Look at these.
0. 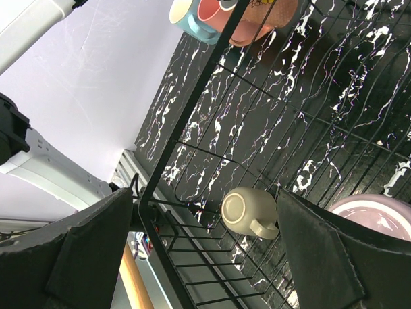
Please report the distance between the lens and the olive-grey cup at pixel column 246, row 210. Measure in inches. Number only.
12.9
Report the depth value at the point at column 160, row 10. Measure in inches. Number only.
28.2
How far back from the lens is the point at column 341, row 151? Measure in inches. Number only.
13.2
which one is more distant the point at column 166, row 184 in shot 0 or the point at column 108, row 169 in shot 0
point at column 108, row 169 in shot 0
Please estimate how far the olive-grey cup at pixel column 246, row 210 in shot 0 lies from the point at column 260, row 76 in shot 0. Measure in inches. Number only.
10.3
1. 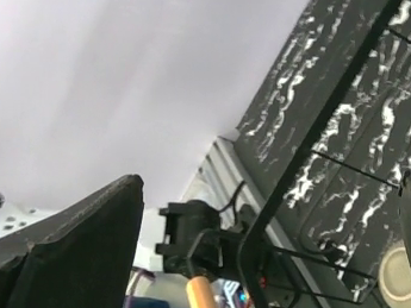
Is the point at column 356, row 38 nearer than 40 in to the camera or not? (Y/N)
Y
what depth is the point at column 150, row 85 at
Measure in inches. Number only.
32.0
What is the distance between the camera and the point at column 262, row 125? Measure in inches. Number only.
29.9
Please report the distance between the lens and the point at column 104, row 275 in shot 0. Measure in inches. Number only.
4.3
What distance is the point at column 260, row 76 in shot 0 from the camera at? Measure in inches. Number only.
18.8
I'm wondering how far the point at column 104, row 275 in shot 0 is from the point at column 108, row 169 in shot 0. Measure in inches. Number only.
31.0
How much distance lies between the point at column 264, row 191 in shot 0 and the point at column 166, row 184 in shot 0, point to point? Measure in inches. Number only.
12.3
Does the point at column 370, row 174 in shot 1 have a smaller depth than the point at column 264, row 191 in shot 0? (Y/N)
N
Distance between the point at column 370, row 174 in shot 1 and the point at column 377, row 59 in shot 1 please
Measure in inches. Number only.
6.0
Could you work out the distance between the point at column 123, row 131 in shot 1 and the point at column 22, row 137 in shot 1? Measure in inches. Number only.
6.3
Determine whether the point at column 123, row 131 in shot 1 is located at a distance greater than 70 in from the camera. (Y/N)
N
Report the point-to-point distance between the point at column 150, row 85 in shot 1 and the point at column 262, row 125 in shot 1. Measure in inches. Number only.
8.1
